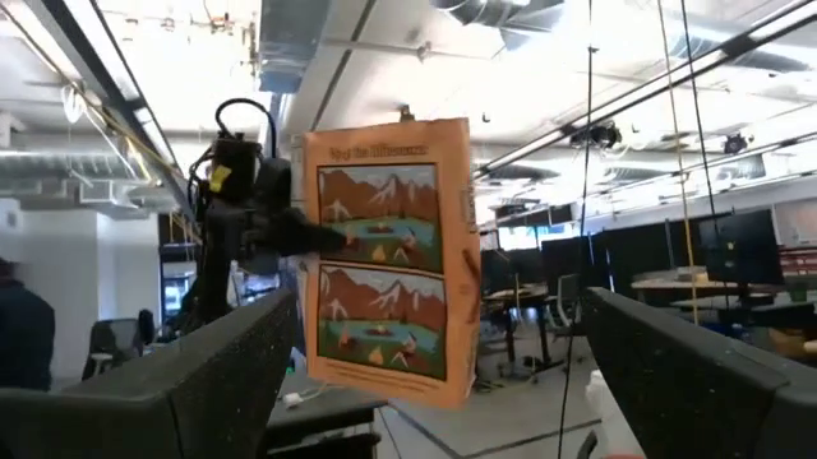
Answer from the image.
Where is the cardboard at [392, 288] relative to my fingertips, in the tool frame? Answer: left by 27 millimetres; down by 159 millimetres; forward by 305 millimetres
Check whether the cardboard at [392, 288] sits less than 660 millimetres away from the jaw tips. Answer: yes
